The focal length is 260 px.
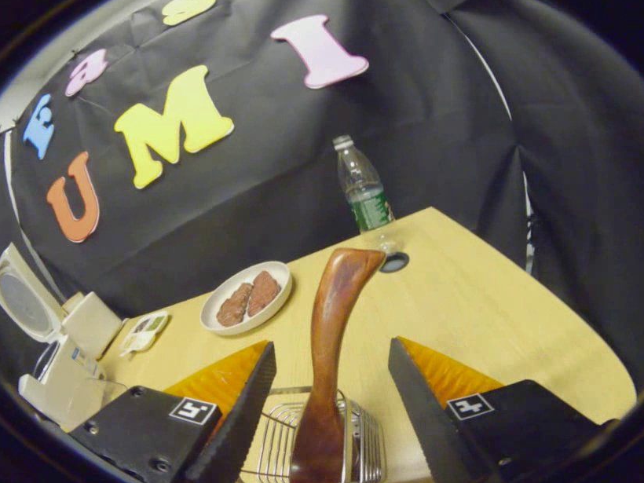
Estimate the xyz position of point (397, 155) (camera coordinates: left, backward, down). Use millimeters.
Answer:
(-188, -584, -247)

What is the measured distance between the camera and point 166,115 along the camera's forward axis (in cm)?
52.1

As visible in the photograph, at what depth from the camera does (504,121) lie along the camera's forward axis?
51.7cm

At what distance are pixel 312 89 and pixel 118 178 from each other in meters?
0.633

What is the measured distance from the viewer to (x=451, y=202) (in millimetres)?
631

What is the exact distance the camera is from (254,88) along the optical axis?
51.8 centimetres

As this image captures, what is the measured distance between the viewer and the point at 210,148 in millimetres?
572

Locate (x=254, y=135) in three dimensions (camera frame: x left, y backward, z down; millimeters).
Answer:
(171, -566, -300)

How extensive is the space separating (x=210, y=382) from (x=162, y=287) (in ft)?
2.517

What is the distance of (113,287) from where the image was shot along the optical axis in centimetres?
65.7

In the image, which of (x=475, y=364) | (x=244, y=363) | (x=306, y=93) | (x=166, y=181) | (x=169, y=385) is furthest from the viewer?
(x=166, y=181)

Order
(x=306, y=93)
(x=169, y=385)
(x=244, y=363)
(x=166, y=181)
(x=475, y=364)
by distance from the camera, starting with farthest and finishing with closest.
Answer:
(x=166, y=181) → (x=306, y=93) → (x=169, y=385) → (x=475, y=364) → (x=244, y=363)

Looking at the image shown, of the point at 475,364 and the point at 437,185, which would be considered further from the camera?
the point at 437,185

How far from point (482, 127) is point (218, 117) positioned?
716mm

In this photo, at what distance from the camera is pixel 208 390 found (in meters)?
0.084

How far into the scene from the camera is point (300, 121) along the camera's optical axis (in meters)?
0.550

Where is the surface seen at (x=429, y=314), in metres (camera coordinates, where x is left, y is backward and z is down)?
(-0.121, -0.255, 0.093)

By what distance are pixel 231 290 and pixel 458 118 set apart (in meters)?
0.749

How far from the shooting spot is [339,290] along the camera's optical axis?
115 millimetres

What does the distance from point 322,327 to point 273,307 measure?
0.291 meters

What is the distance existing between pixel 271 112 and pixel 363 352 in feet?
1.982

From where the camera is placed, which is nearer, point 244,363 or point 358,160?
point 244,363

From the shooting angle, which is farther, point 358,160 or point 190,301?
point 190,301
